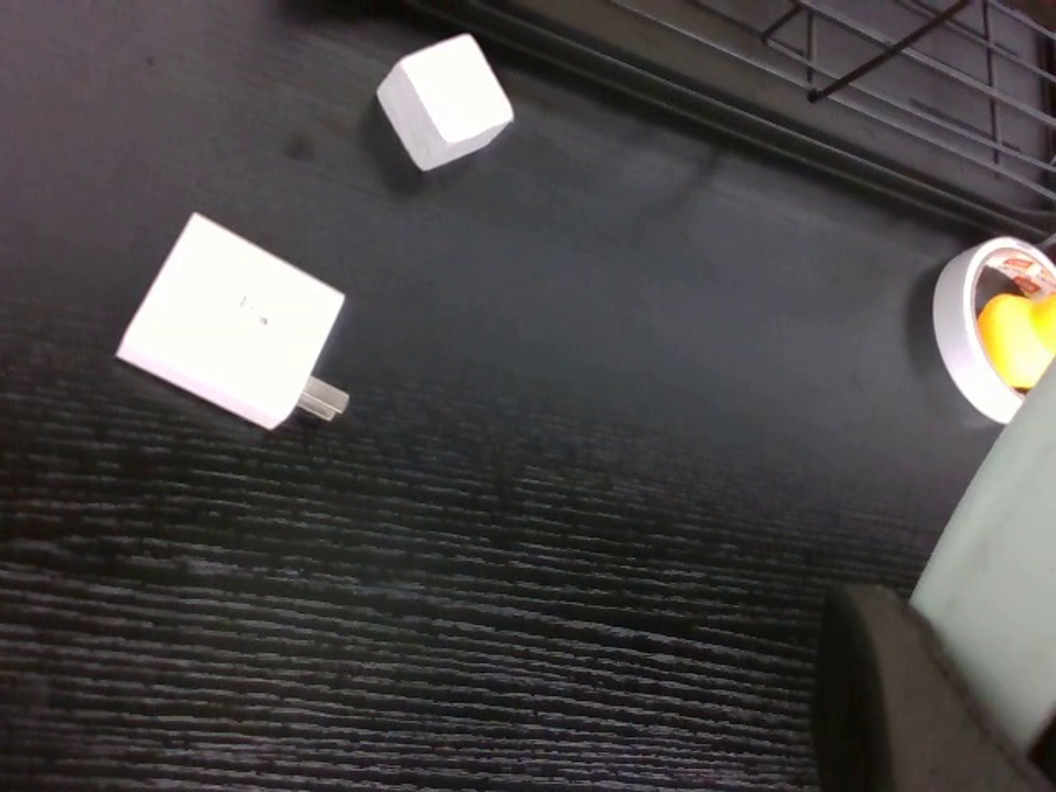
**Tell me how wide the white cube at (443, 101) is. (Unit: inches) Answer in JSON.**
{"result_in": 1.8}

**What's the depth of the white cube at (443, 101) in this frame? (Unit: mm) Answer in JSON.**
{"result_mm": 374}

